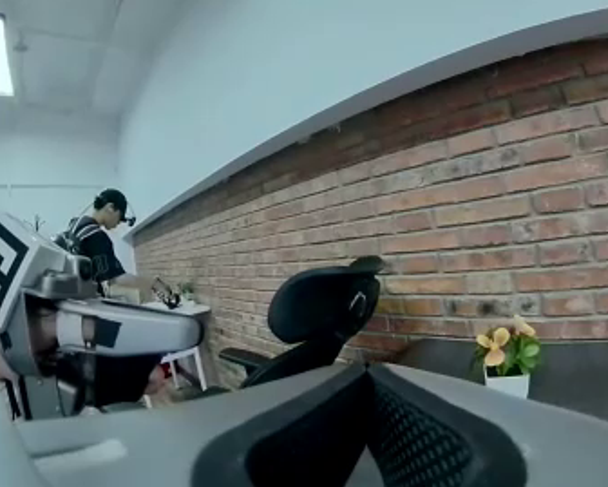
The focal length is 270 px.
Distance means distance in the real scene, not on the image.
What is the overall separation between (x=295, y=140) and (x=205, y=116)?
0.643 m

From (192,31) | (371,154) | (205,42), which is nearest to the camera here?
(371,154)

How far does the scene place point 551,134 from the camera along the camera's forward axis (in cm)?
40.6

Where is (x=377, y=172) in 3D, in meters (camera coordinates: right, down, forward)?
(0.207, -0.205, 0.751)

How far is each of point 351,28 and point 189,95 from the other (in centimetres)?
119.0

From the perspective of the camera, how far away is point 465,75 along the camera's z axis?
525mm

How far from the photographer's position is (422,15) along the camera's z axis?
46.6 centimetres

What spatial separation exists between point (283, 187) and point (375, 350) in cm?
68.8

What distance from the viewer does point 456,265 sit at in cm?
60.1

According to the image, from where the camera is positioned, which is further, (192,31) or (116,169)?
(116,169)

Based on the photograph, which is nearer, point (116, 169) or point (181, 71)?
point (181, 71)

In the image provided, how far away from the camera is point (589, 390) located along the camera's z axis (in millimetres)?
259

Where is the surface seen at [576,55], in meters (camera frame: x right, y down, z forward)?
(0.563, -0.417, 0.327)

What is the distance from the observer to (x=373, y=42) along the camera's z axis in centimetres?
56.9

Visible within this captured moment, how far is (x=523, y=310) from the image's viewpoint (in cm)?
48.5

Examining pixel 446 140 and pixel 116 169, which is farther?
pixel 116 169

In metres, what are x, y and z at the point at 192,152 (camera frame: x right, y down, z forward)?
(-0.601, -0.468, 1.410)

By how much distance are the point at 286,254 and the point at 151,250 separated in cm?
227.5

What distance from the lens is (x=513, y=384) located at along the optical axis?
0.302 metres

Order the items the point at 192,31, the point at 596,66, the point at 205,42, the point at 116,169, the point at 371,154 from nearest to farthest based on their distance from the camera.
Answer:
the point at 596,66 → the point at 371,154 → the point at 205,42 → the point at 192,31 → the point at 116,169

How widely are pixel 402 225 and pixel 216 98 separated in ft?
3.440

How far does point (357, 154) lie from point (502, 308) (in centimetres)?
59.4

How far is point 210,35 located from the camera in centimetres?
126.0
